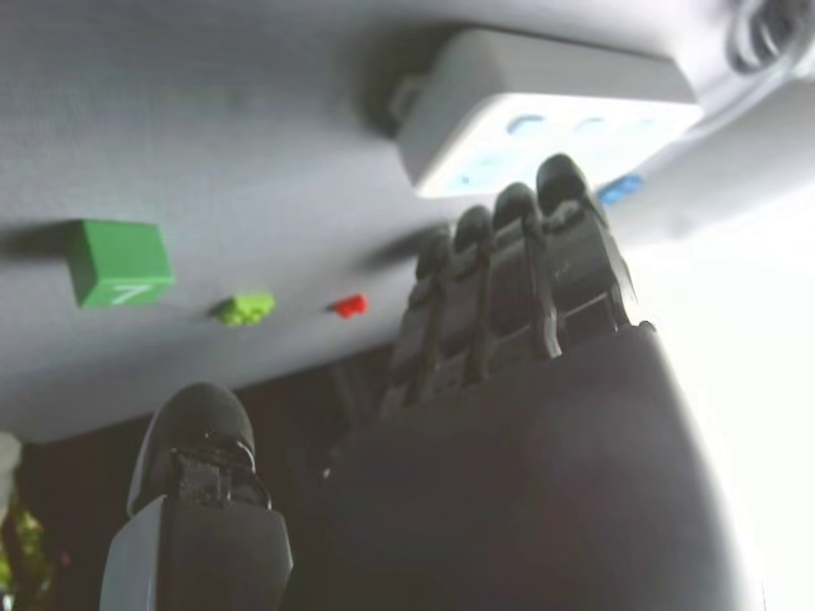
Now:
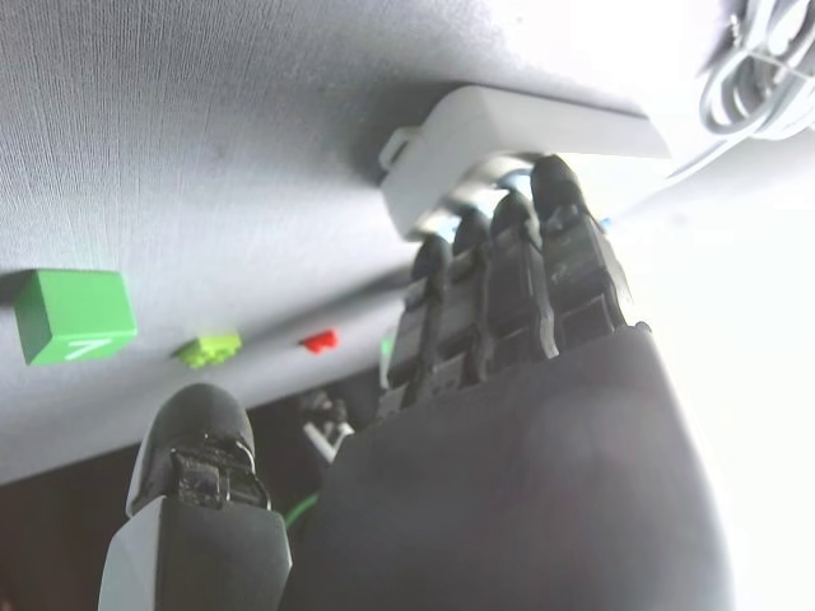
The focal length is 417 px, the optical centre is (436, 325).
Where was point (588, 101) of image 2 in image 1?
[605, 43]
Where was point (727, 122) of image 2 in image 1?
[756, 63]
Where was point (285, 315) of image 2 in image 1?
[314, 276]
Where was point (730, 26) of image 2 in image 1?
out of view
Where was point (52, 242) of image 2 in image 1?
[95, 193]
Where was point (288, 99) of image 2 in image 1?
[297, 47]
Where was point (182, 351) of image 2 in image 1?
[220, 310]
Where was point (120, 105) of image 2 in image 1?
[144, 56]
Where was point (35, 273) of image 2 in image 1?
[82, 223]
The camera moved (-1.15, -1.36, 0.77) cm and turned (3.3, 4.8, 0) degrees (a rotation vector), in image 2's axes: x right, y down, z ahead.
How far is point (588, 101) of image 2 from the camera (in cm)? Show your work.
Match in image 1: (605, 43)
Lens distortion: small
Corrected for the turn = (605, 43) rotated by (-3.3, -4.8, 0) degrees = (560, 84)
Shift in x = 560 - 588 = -28 px
Pixels from centre = 560 - 436 = 124 px
Depth = (focal length * move right - pixels from centre * move ahead) / shift = (417 * (-1.15) - 124 * 0.77) / (-28) = (-479.55 - 95.48) / (-28) = -575.03 / (-28) = 20.5 cm
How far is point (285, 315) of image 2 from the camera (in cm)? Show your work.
Match in image 1: (314, 276)
Lens distortion: small
Corrected for the turn = (314, 276) rotated by (-3.3, -4.8, 0) degrees = (276, 299)
Shift in y = 299 - 315 = -16 px
Pixels from centre = 299 - 325 = -26 px
Depth = (focal length * move down - pixels from centre * move ahead) / shift = (417 * (-1.36) - (-26) * 0.77) / (-16) = (-567.12 - (-20.02)) / (-16) = -547.1 / (-16) = 34.2 cm
